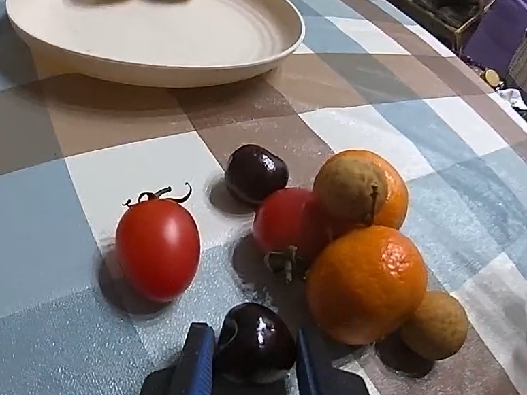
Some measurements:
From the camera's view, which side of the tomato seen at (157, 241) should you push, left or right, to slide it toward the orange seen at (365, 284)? Left.
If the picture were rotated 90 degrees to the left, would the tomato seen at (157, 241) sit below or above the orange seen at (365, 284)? Below.
